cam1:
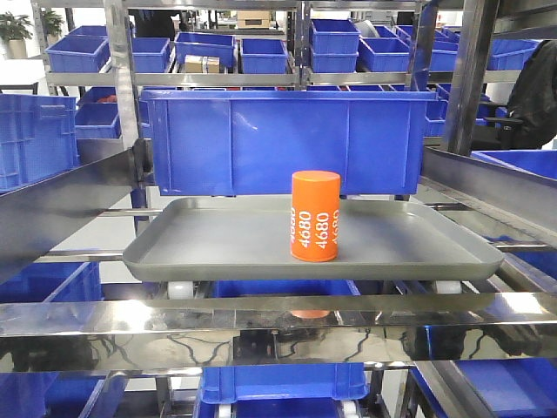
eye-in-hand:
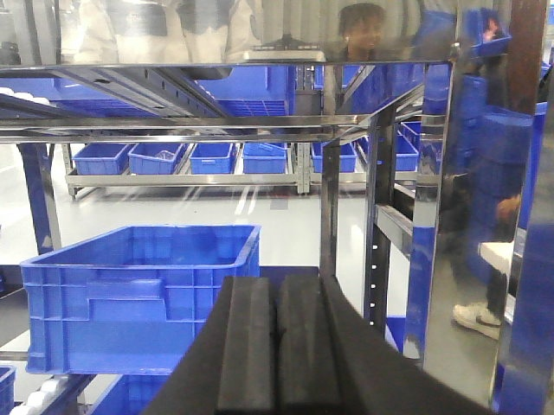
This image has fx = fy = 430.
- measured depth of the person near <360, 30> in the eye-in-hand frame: 0.199m
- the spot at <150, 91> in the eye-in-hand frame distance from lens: 0.428m
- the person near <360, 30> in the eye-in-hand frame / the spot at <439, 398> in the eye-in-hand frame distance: 0.167m
